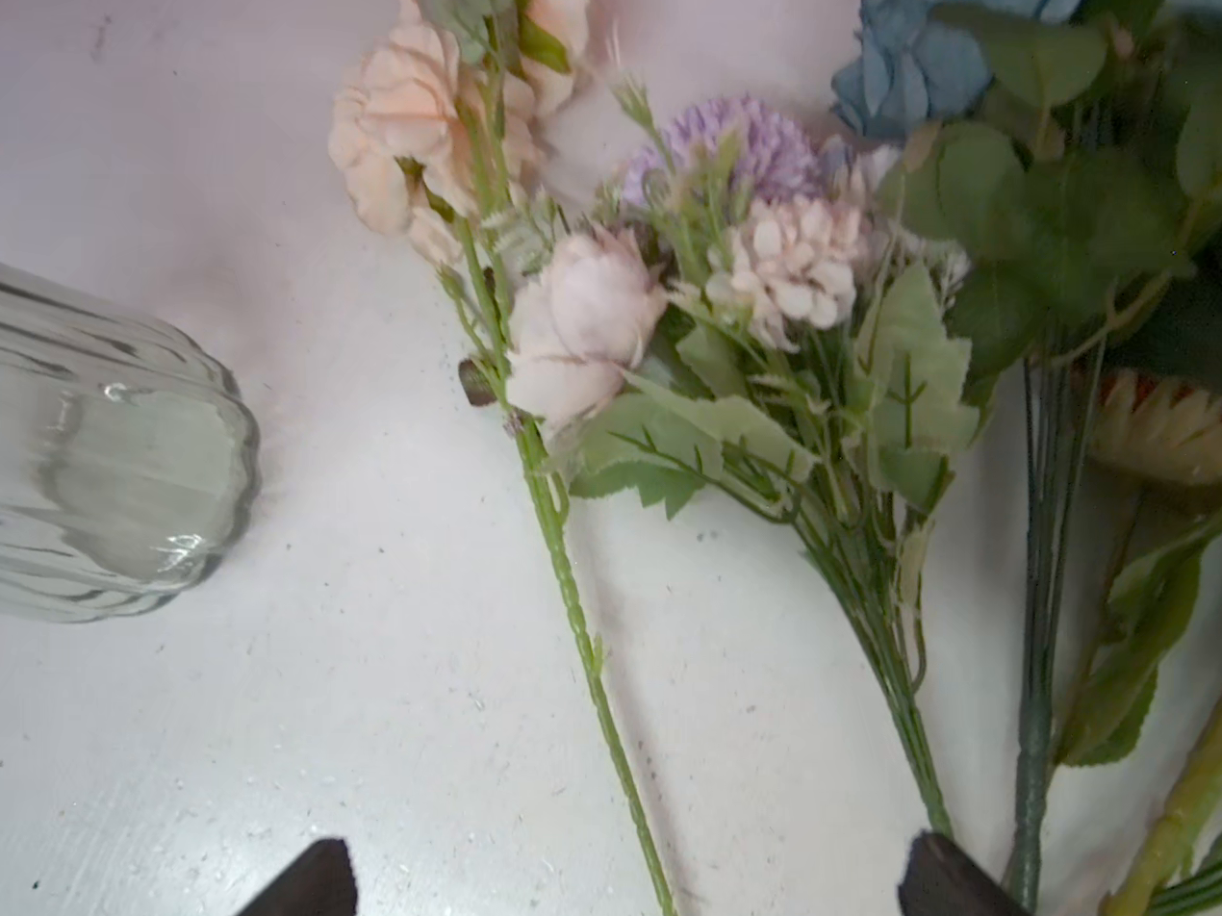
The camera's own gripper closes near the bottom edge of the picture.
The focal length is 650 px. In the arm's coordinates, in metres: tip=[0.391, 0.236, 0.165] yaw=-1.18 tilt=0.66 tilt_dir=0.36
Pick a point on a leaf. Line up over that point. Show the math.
Leaf: at (1041, 58)
Spot straight below the gripper: (630, 730)
Gap right in the image ≈ 0.121 m
Gap up in the image ≈ 0.191 m
Image right, in the arm's axes = (cos(yaw), sin(yaw)) = (cos(-1.18), sin(-1.18)) = (0.381, -0.925)
Image up, in the arm's axes = (-sin(yaw), cos(yaw)) = (0.925, 0.381)
Move = gap right · image right + gap up · image up = 0.121 · (0.381, -0.925) + 0.191 · (0.925, 0.381) = (0.223, -0.039) m
Target = tip + move = (0.391, 0.236) + (0.223, -0.039) = (0.614, 0.197) m
Distance to move = √(0.223² + (-0.039)²) = 0.226 m
Already lined up (within 0.02 m)? 0.226 ≥ 0.02, so no
